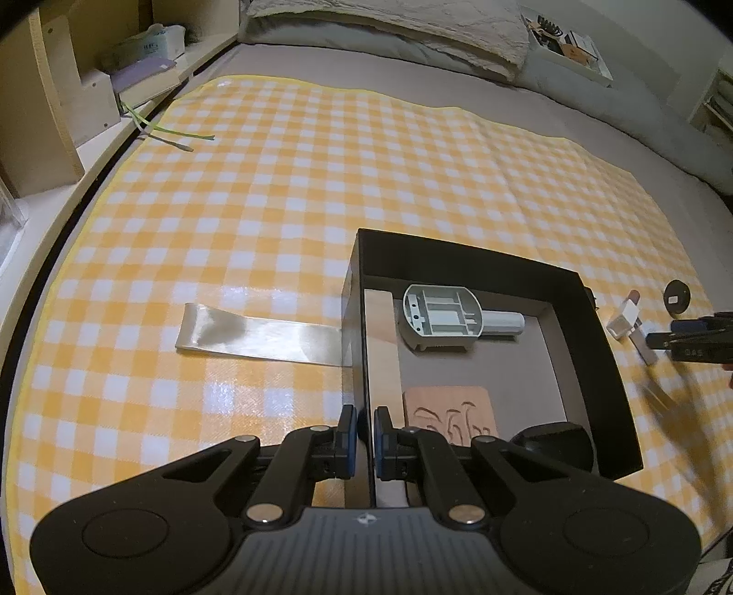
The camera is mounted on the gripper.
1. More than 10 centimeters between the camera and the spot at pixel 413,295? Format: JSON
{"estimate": true}
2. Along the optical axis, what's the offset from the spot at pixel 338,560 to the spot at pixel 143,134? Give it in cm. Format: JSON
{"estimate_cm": 27.9}
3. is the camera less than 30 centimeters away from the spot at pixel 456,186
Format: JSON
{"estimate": false}
